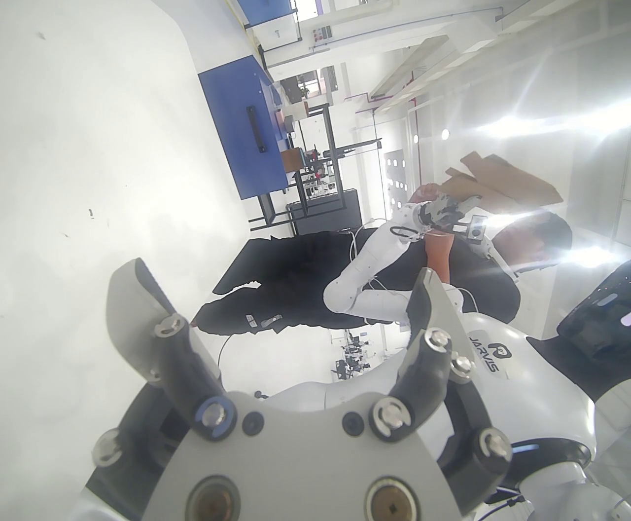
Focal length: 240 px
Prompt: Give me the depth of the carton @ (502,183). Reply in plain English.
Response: Somewhere near 40 cm.

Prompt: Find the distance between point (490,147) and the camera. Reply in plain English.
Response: Looks like 481 cm.

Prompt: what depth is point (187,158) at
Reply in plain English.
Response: The depth is 50 cm.

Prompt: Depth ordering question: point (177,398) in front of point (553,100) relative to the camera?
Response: Yes.

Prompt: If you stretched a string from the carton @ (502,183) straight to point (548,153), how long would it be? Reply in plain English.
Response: They're about 556 cm apart.

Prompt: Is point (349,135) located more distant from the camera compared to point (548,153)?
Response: Yes.

